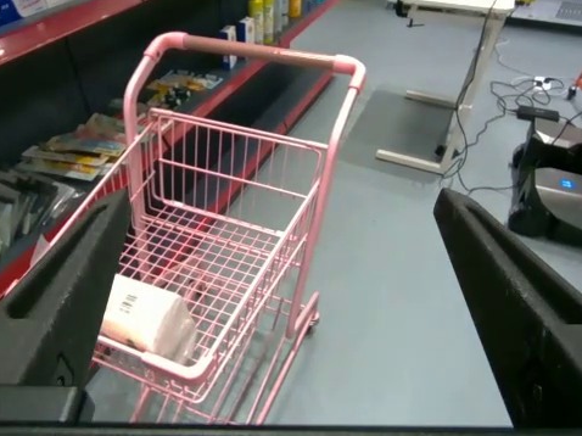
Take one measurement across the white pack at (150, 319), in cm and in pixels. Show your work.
Actual size ≈ 7.6 cm
Edge pixels: (141, 350), (161, 289)
Size in pixels = √((161 − 141)² + (350 − 289)²) = 64 px
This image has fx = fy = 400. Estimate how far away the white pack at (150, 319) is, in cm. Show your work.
Distance = focal length × actual size / size in pixels = 400 × 7.6 / 64 = 47.5 cm
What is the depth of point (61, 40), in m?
1.076
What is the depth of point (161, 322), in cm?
48.0
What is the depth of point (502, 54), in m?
2.600
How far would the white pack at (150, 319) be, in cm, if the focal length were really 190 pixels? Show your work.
Distance = focal length × actual size / size in pixels = 190 × 7.6 / 64 = 22.6 cm
